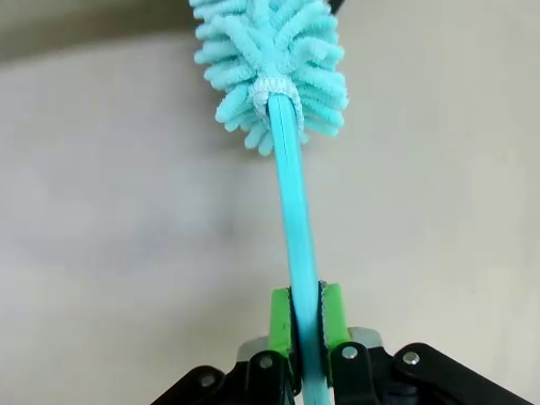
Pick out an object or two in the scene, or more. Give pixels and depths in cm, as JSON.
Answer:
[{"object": "teal duster", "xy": [267, 25], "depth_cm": 14.1}]

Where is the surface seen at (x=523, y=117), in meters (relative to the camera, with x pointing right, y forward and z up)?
(0.256, 0.327, 0.085)

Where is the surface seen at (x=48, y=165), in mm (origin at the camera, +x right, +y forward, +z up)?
(-146, 227, 24)

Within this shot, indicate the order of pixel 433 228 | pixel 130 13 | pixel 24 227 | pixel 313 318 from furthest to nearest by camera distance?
pixel 433 228 → pixel 130 13 → pixel 24 227 → pixel 313 318

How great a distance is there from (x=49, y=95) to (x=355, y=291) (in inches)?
10.07

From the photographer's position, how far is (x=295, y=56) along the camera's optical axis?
143 millimetres

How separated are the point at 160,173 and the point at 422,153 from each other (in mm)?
199

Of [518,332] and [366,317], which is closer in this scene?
[366,317]

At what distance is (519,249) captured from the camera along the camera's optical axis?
31.3 cm

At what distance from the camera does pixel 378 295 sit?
0.274 meters

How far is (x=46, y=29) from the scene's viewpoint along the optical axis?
0.230 metres

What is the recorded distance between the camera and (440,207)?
0.959ft

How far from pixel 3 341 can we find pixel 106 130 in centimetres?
16.3

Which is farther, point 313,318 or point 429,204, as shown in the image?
point 429,204

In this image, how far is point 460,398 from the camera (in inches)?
3.09

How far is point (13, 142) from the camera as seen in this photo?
0.221 meters

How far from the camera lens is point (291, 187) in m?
0.140

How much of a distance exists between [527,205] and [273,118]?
1.003ft
